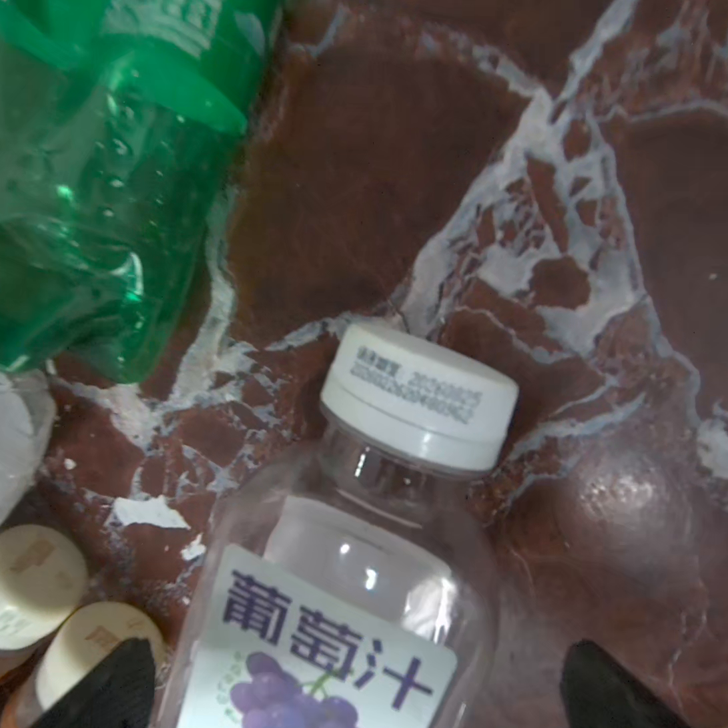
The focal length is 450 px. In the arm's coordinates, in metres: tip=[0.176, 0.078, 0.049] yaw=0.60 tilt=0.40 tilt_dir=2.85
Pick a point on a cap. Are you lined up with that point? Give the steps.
Cap: at (406, 390)
Where the gripper would land: (346, 661)
Gap right in the image ~ 0.010 m
Gap up in the image ~ 0.052 m
Image right, in the arm's axes = (cos(yaw), sin(yaw)) = (cos(0.60), sin(0.60)) = (0.825, 0.565)
Image up, in the arm's axes = (-sin(yaw), cos(yaw)) = (-0.565, 0.825)
Move = gap right * image right + gap up * image up = 0.010 * (0.825, 0.565) + 0.052 * (-0.565, 0.825) = (-0.021, 0.049) m
New position = tip + move = (0.176, 0.078) + (-0.021, 0.049) = (0.155, 0.127) m
Distance to move = sqrt((-0.021)**2 + 0.049**2) = 0.053 m
Lined up (within 0.02 m)? 0.053 >= 0.02, so no
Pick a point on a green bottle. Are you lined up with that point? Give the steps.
Green bottle: at (50, 176)
Where the gripper would land: (346, 661)
Gap right in the image ~ -0.061 m
Gap up in the image ~ 0.093 m
Image right, in the arm's axes = (cos(yaw), sin(yaw)) = (cos(0.60), sin(0.60)) = (0.825, 0.565)
Image up, in the arm's axes = (-sin(yaw), cos(yaw)) = (-0.565, 0.825)
Move = gap right * image right + gap up * image up = -0.061 * (0.825, 0.565) + 0.093 * (-0.565, 0.825) = (-0.103, 0.042) m
New position = tip + move = (0.176, 0.078) + (-0.103, 0.042) = (0.073, 0.120) m
Distance to move = sqrt((-0.103)**2 + 0.042**2) = 0.111 m
Lined up (within 0.02 m)? 0.111 >= 0.02, so no
